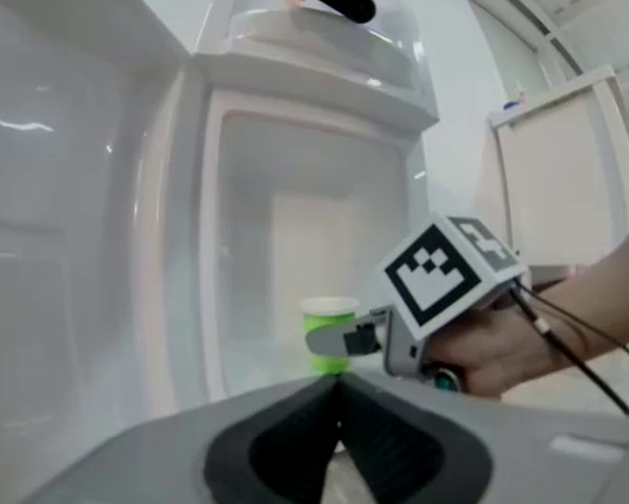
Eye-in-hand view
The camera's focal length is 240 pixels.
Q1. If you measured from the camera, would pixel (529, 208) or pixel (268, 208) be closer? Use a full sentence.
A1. The nearer to the camera, of pixel (529, 208) and pixel (268, 208), is pixel (268, 208).

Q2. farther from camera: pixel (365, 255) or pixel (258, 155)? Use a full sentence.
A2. Of the two, pixel (365, 255) and pixel (258, 155), the farther is pixel (365, 255).

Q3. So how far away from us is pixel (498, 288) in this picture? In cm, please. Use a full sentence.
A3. Relative to the camera, pixel (498, 288) sits at a depth of 12.4 centimetres.

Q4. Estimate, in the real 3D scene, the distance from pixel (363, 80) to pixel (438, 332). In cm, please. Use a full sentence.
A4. Pixel (438, 332) lies at a distance from pixel (363, 80) of about 25.3 centimetres.

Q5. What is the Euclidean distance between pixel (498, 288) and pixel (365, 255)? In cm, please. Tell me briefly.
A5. The distance from pixel (498, 288) to pixel (365, 255) is 25.4 centimetres.

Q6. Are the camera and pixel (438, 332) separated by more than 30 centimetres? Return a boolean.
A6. false

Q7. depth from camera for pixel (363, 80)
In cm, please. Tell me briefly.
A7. The photo places pixel (363, 80) at a depth of 21.8 centimetres.

